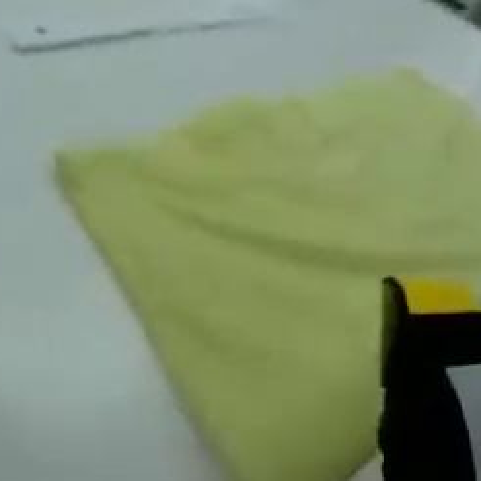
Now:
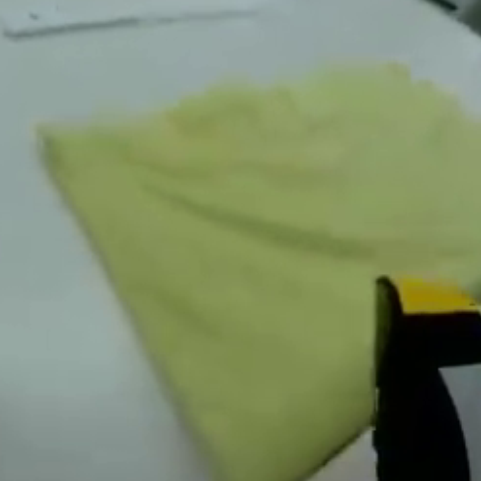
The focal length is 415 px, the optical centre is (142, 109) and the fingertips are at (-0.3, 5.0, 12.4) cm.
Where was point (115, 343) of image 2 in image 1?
[131, 359]
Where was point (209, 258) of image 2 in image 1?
[223, 275]
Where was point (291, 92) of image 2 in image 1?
[304, 103]
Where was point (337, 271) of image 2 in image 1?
[350, 286]
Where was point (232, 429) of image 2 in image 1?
[247, 441]
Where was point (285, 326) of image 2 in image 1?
[298, 340]
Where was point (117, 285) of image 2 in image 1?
[132, 303]
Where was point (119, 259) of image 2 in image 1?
[134, 278]
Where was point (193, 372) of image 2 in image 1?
[209, 388]
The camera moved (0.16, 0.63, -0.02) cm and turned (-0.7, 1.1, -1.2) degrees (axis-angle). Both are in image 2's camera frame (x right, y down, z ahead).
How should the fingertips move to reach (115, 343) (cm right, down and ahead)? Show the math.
Match in image 1: (131, 359)
Lens distortion: too large to triangulate
Depth ≈ 14.4 cm
Right of the camera ≈ -1.0 cm
Down from the camera ≈ 9.2 cm
From the fingertips = (right, down, depth) − fingertips = (-1.0, 9.2, 14.4) − (-0.3, 5.0, 12.4) = (-0.7, 4.2, 2.0) cm
Would the fingertips close on that exact spot? no
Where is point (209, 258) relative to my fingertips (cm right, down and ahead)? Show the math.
Match in image 1: (223, 275)
Lens distortion: too large to triangulate
Depth ≈ 17.9 cm
Right of the camera ≈ 3.1 cm
Down from the camera ≈ 6.8 cm
From the fingertips = (right, down, depth) − fingertips = (3.1, 6.8, 17.9) − (-0.3, 5.0, 12.4) = (3.4, 1.8, 5.5) cm
Would the fingertips close on that exact spot? no
